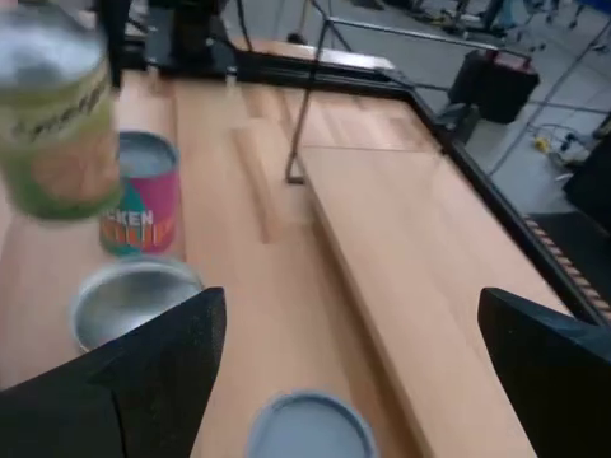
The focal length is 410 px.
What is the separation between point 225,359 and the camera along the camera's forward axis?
12.08 inches

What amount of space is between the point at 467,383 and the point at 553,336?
0.235 m

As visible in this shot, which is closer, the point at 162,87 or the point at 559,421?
the point at 559,421

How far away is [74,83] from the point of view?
0.193 metres

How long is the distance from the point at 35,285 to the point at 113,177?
137 millimetres

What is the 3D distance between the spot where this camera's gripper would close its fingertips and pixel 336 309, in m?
0.260

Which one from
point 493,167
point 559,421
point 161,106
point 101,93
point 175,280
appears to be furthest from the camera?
point 493,167

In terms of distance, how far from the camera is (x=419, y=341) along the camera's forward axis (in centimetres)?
30.1

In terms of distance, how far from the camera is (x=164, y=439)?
2.93 inches

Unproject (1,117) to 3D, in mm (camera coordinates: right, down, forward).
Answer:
(-135, -50, 188)

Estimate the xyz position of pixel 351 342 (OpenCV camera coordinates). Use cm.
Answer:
(3.9, 9.5, 34.2)

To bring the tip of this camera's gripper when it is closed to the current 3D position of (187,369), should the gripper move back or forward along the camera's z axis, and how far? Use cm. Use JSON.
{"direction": "back", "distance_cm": 2.6}

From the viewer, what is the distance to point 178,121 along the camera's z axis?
0.514 metres

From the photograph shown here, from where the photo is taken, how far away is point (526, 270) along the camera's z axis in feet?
1.293

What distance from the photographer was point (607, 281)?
5.925ft

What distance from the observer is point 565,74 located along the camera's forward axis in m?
3.596

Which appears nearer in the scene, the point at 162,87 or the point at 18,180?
the point at 18,180

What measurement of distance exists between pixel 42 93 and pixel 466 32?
189.77 inches

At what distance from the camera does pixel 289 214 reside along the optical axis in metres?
0.439

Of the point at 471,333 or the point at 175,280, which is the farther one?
the point at 471,333

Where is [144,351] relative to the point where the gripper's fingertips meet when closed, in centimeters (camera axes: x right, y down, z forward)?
(-4.2, 0.1, -3.8)

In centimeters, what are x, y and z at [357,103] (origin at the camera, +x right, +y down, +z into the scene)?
(8.5, -20.4, 67.0)

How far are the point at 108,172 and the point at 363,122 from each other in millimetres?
459

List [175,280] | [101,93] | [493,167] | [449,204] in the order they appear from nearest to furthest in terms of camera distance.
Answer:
[101,93] < [175,280] < [449,204] < [493,167]

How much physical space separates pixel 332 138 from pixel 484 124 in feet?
8.673

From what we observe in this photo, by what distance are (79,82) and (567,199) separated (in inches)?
106.65

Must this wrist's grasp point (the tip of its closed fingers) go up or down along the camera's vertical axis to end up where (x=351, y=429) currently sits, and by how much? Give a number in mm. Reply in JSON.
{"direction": "down", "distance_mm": 83}
